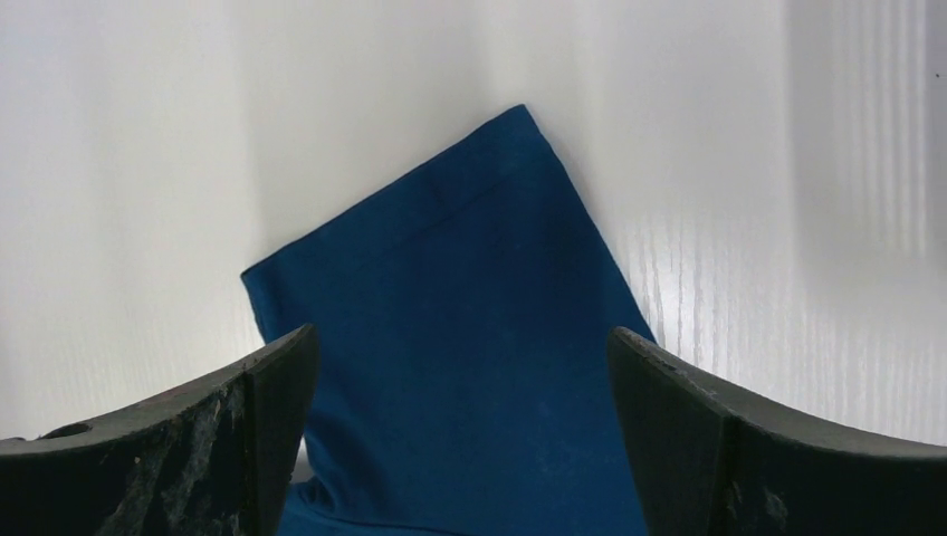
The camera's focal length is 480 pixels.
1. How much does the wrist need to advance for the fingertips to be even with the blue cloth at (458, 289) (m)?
0.056 m ahead.
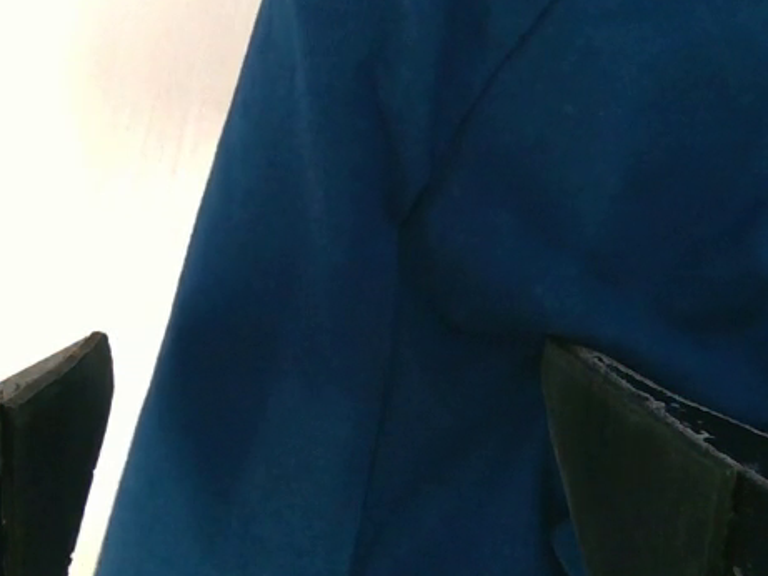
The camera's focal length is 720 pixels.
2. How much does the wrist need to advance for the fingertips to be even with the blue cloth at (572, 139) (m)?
0.023 m ahead.
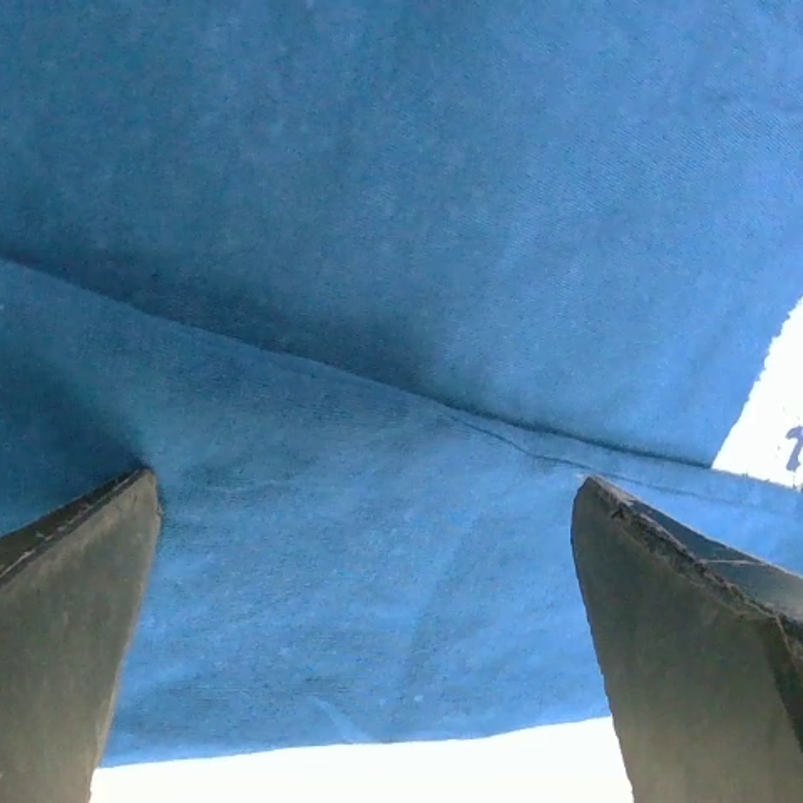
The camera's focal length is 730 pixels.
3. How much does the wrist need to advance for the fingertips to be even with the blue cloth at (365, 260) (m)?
0.042 m ahead.
